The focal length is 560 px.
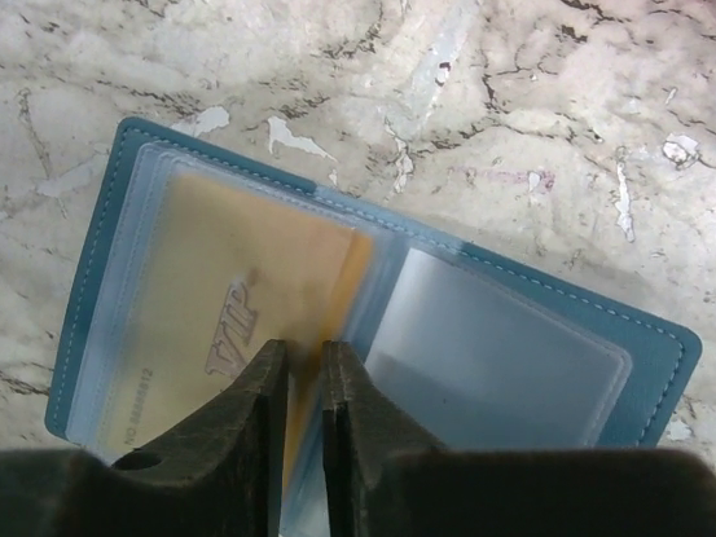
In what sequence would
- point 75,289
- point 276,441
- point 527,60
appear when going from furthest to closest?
point 75,289 → point 527,60 → point 276,441

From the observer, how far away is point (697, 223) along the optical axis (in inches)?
5.62

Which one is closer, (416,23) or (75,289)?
(416,23)

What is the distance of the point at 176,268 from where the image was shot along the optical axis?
0.517 ft

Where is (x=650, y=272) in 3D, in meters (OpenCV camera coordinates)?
(0.074, 0.001, 0.146)

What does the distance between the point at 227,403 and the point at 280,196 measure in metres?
0.07

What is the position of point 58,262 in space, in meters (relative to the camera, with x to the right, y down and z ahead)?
(-0.091, -0.002, 0.166)

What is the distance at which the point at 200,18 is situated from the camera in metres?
0.15

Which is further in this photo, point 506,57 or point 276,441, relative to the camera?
point 506,57

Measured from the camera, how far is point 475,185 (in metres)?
0.15

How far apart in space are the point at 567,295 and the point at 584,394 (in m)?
0.03

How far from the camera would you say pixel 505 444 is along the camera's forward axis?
0.492 ft

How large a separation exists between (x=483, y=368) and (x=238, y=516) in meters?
0.10

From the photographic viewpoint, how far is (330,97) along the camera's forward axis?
0.15m

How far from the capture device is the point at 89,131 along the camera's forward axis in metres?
0.16

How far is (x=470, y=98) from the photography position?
14.5cm

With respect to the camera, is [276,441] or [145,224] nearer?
[276,441]

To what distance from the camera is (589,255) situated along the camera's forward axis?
0.15 meters

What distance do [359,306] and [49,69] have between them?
0.11 meters

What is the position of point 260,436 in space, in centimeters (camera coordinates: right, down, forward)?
(-1.6, 2.8, 9.2)

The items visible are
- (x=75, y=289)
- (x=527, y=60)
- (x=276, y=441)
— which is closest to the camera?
(x=276, y=441)

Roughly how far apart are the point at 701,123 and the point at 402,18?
0.253ft

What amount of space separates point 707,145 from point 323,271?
0.328 ft
